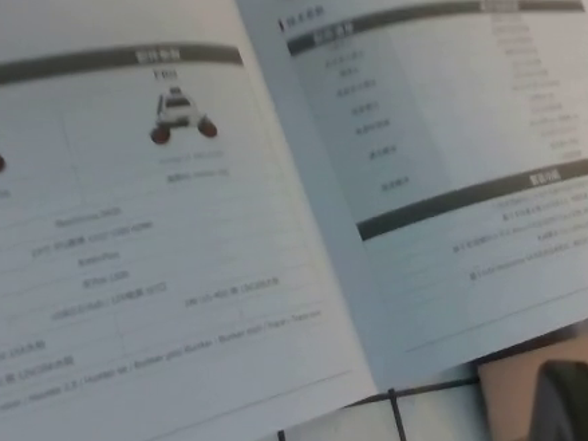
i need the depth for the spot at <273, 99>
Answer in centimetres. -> The z-distance from the camera to the spot at <273, 99> is 33.9 cm.
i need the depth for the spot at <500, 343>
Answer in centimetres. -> The z-distance from the camera to the spot at <500, 343> is 32.4 cm.
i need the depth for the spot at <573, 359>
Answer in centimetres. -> The z-distance from the camera to the spot at <573, 359> is 33.7 cm.
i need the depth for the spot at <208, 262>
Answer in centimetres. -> The z-distance from the camera to the spot at <208, 262> is 29.1 cm.
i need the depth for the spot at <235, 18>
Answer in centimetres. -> The z-distance from the camera to the spot at <235, 18> is 34.7 cm.
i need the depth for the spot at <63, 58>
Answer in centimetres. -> The z-distance from the camera to the spot at <63, 58> is 30.0 cm.
